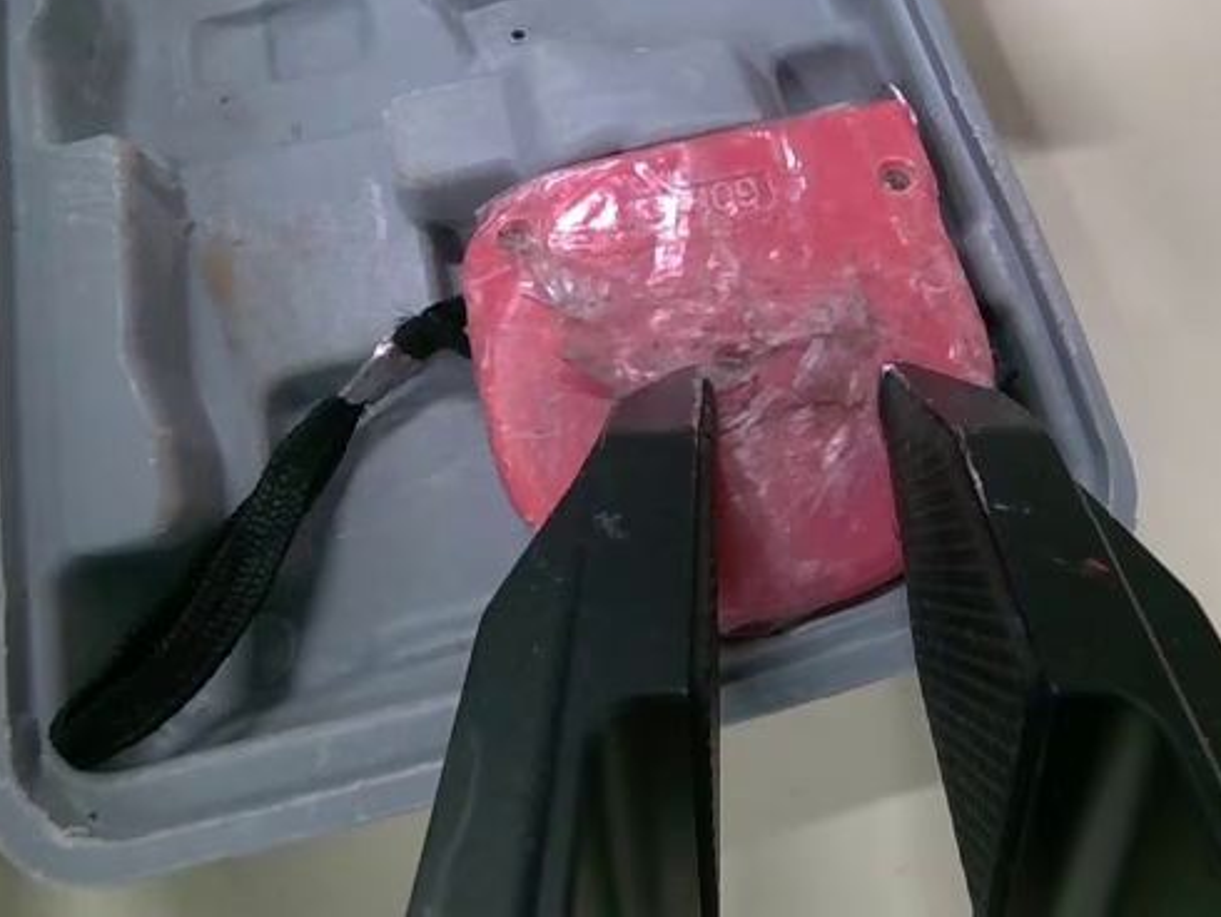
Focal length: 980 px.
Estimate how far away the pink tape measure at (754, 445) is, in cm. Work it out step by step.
Real span ≈ 5.3 cm
Endpoints: (673, 140), (801, 619)
Span in pixels = √((801 - 673)² + (619 - 140)²) = 496 px
Depth = focal length × real span / span in pixels = 980 × 5.3 / 496 = 10.5 cm
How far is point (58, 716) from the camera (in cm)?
9.6
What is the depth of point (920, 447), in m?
0.09
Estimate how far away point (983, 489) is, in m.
0.07
